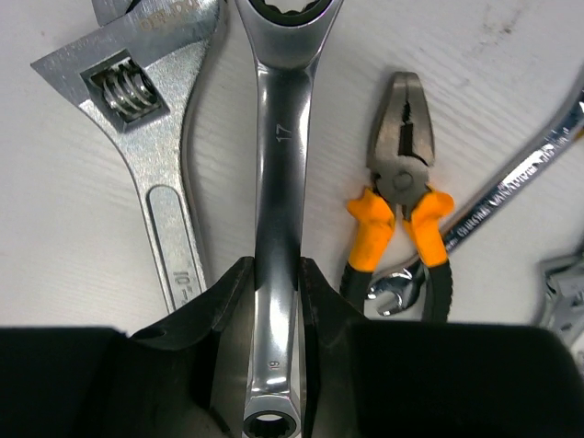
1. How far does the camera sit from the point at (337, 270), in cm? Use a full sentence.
Along the camera's viewing axis, the point at (337, 270) is 17.8 cm out.
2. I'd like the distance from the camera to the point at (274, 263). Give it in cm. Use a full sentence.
The depth of the point at (274, 263) is 13.4 cm.
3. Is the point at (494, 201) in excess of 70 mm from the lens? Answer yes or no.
Yes
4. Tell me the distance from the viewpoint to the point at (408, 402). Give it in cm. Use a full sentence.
The point at (408, 402) is at a depth of 3.0 cm.
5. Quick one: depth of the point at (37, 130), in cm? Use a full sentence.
Looking through the camera, the point at (37, 130) is about 13.4 cm away.
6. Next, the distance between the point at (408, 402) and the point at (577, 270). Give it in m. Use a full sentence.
The actual distance between the point at (408, 402) and the point at (577, 270) is close to 0.198 m.
